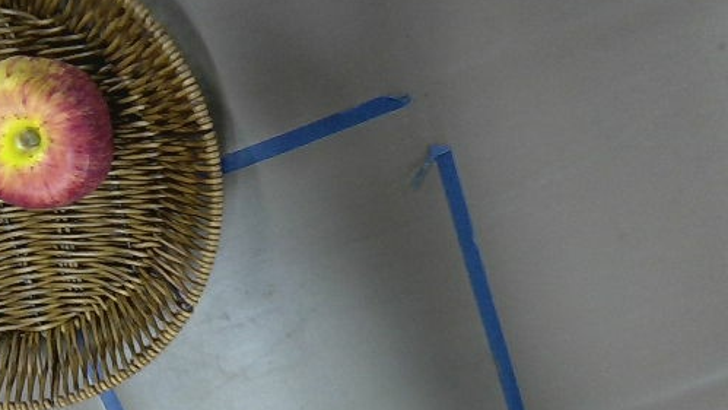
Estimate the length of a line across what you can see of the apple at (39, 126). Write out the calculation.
Physical size ≈ 7.0 cm
Edge pixels: (39, 57), (39, 207)
Apparent size = 207 − 57 = 150 px
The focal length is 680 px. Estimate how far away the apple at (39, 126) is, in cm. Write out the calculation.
Distance from the camera = focal length × physical size / apparent size = 680 × 7.0 / 150 = 31.7 cm
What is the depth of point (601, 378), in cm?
43.8
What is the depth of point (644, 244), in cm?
40.8
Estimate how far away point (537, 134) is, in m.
0.38
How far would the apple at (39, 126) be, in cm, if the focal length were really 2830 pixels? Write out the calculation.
Distance from the camera = focal length × physical size / apparent size = 2830 × 7.0 / 150 = 132.1 cm
